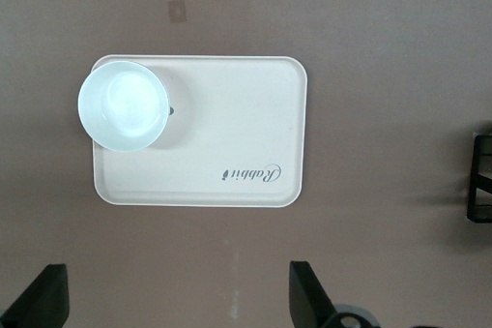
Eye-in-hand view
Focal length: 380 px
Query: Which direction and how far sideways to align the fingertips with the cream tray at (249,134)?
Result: right by 76 millimetres
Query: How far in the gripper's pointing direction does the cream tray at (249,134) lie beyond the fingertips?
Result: approximately 385 millimetres
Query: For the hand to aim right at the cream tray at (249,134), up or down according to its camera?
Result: up
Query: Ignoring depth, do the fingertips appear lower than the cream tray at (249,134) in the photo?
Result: yes
